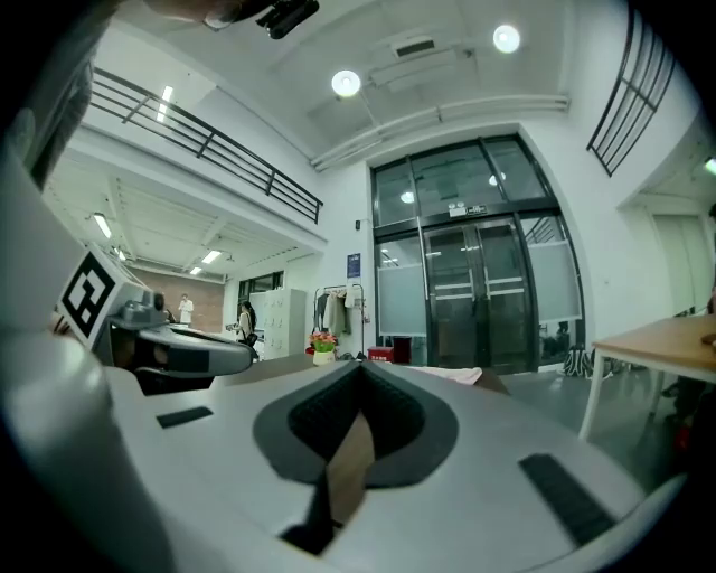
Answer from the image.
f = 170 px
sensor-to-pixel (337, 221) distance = 12ft.
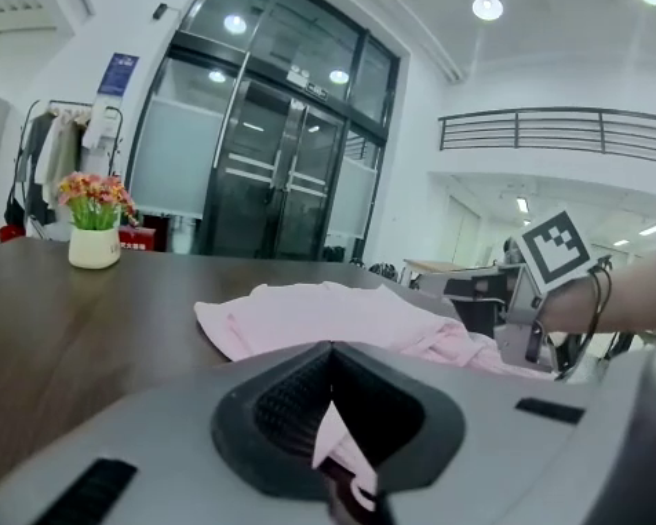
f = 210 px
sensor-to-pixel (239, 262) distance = 2ft.
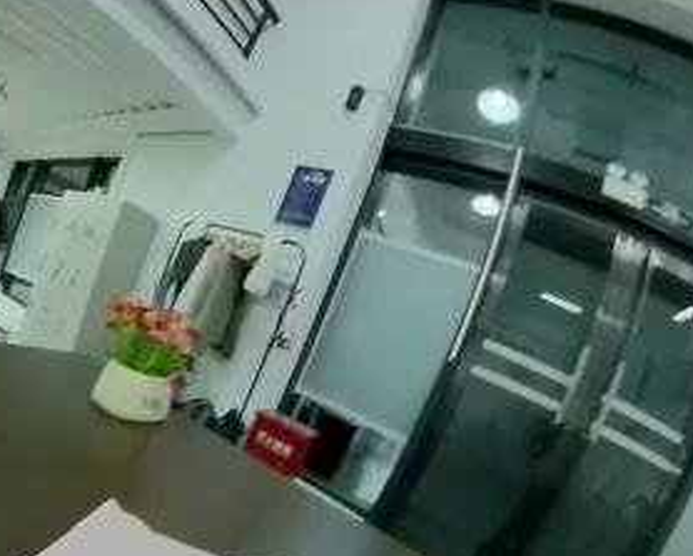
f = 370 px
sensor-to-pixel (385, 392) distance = 8ft.
